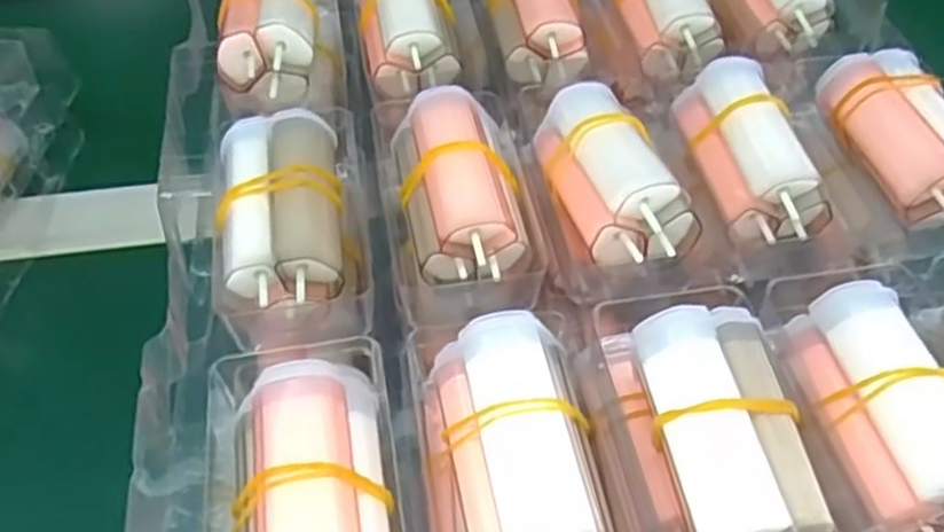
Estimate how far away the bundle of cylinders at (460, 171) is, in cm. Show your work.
Edges: (440, 86), (496, 280)
True size ≈ 6.5 cm
Apparent size = √((496 − 440)² + (280 − 86)²) = 202 px
Focal length ≈ 800 px
Depth = focal length × true size / apparent size = 800 × 6.5 / 202 = 25.7 cm
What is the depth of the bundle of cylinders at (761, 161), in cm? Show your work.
Edges: (717, 58), (804, 240)
True size ≈ 6.8 cm
Apparent size = √((804 − 717)² + (240 − 58)²) = 202 px
Depth = focal length × true size / apparent size = 800 × 6.8 / 202 = 26.9 cm
